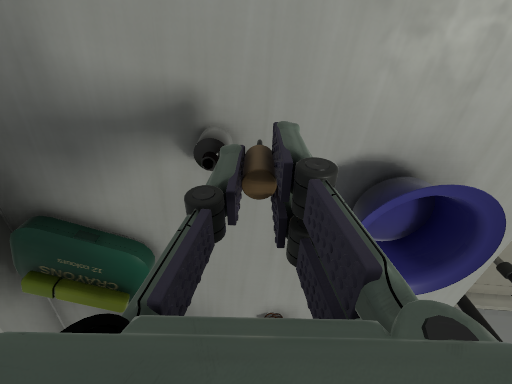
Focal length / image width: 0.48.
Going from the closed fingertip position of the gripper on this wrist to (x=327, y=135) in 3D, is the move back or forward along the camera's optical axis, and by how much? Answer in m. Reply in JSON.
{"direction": "forward", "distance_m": 0.102}

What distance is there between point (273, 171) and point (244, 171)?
0.046 ft

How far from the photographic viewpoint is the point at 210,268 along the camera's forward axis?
331 millimetres

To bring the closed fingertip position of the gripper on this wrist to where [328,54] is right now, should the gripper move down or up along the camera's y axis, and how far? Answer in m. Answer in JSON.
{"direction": "up", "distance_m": 0.098}

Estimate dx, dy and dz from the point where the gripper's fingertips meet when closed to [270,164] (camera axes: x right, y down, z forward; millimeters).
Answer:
(6, -5, -5)

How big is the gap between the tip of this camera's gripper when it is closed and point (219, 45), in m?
0.125

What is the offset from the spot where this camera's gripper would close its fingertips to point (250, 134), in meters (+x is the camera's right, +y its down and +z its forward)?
(-0.006, -0.044, 0.103)

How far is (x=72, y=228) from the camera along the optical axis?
0.922 ft

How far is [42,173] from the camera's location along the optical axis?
0.843ft

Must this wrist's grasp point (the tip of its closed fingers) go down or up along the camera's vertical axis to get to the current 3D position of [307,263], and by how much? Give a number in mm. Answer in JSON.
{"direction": "down", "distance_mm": 34}

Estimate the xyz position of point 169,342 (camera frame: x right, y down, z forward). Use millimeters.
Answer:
(-12, 21, 36)

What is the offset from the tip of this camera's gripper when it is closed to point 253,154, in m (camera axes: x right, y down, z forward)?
(-0.002, -0.010, 0.002)

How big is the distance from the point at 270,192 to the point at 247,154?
28mm

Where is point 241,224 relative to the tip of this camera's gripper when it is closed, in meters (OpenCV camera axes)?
(-0.018, 0.046, 0.160)

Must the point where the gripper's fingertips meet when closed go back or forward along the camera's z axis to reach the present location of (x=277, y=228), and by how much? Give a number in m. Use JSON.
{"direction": "back", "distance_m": 0.018}

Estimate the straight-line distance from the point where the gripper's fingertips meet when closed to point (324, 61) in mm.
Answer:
128

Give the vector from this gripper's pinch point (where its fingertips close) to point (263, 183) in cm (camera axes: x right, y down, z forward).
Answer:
(0.2, 0.5, -1.0)

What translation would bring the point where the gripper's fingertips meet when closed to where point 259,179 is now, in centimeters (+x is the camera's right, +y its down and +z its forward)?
(0.1, 0.3, -1.1)

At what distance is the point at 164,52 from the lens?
0.649 ft

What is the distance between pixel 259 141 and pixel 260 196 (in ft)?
0.172
